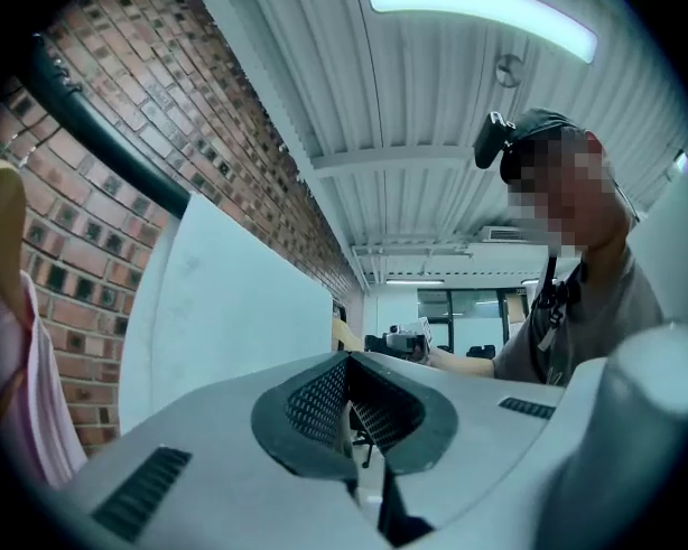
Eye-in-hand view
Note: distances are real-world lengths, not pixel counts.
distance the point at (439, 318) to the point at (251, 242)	181.8in
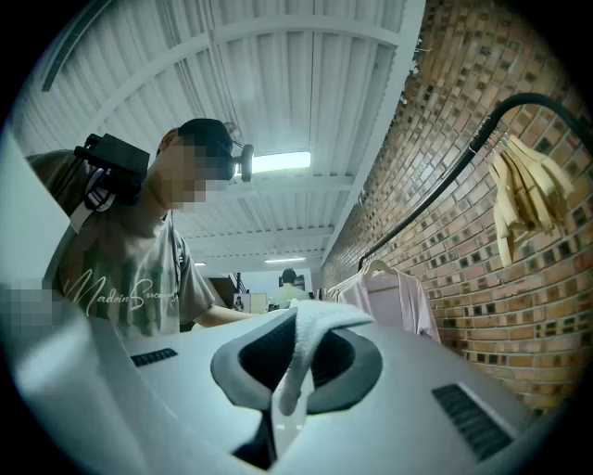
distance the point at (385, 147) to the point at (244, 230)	109.9in
